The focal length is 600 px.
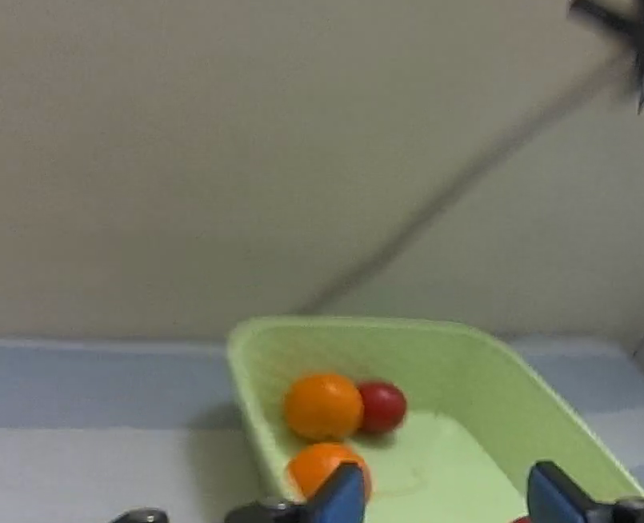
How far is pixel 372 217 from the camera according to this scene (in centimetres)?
34.1

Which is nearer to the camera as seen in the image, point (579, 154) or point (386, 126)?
point (386, 126)

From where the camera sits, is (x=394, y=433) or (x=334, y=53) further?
(x=394, y=433)

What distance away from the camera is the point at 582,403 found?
0.40m

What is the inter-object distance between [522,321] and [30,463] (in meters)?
0.37

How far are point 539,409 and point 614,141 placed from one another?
0.656 ft

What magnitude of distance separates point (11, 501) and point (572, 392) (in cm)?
37.6

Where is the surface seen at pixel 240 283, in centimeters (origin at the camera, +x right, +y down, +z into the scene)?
(-4.6, 1.2, 33.3)

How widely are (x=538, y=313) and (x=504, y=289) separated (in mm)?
57

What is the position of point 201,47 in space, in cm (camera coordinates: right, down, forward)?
(-5.7, -9.5, 25.1)

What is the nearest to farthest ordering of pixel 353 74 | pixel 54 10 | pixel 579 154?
1. pixel 54 10
2. pixel 353 74
3. pixel 579 154

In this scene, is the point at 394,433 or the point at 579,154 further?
the point at 579,154

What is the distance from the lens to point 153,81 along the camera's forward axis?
9.92 inches

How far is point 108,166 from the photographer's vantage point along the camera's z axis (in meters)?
0.27

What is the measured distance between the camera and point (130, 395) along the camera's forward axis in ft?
0.92

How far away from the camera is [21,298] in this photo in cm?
28.2

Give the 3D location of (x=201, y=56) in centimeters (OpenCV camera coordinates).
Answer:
(-5.7, -9.2, 25.3)

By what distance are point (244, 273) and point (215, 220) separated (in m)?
0.04

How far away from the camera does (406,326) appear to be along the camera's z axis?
1.042 feet

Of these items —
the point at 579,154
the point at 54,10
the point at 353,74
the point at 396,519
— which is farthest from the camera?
the point at 579,154

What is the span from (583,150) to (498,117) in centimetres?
8.2

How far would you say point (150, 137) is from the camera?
26.7cm

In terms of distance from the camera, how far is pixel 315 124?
0.29 metres
